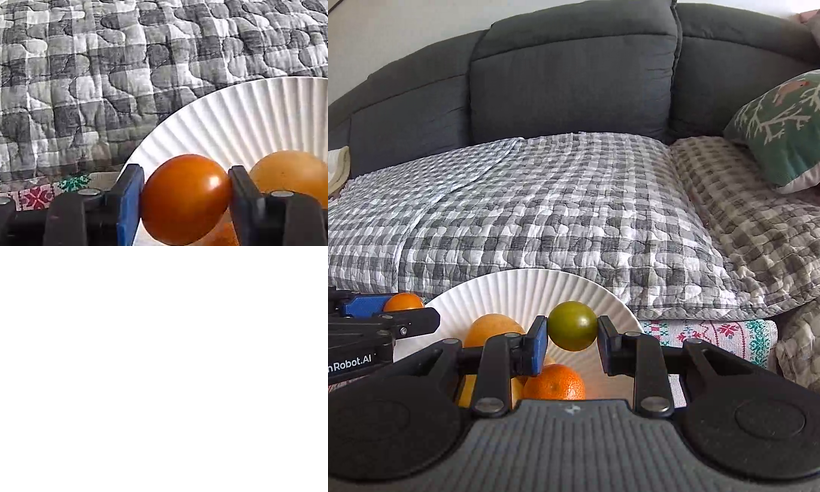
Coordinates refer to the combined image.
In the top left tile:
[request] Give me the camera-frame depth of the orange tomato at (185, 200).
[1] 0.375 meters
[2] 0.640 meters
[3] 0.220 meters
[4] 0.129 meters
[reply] [4]
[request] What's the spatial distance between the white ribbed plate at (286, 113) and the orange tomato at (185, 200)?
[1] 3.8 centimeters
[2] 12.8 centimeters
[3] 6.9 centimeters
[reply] [2]
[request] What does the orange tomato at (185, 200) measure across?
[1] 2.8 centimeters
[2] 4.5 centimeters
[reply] [1]
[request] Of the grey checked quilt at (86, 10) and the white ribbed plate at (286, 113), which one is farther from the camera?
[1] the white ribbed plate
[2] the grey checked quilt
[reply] [2]
